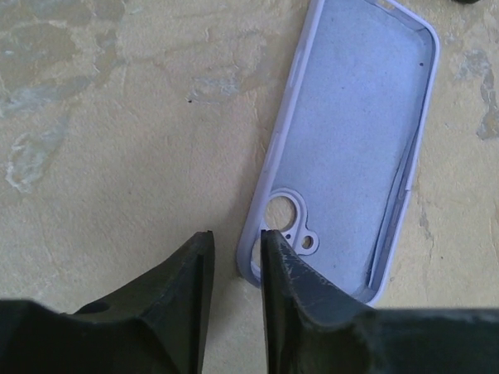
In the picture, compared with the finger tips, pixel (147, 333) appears lower.
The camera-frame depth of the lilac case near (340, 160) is 0.175 m.
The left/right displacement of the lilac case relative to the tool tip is 0.049 m to the right.
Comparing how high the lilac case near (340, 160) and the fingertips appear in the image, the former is higher.
